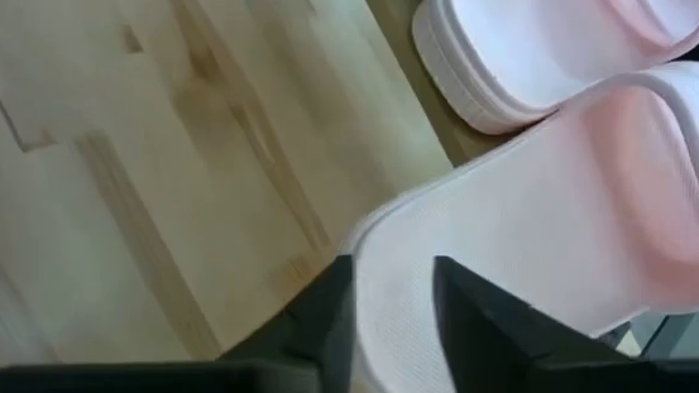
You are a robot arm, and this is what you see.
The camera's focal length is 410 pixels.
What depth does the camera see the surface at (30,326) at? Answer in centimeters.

22.2 cm.

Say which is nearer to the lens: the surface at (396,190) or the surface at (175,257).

The surface at (175,257).

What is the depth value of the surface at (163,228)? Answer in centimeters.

26.1 cm.

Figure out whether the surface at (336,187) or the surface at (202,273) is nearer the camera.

The surface at (202,273).

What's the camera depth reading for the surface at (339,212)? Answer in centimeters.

31.5 cm.

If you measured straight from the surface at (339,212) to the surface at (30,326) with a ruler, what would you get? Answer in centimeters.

19.4 cm.

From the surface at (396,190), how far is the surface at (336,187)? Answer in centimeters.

5.4 cm.

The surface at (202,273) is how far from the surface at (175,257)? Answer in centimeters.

2.0 cm.

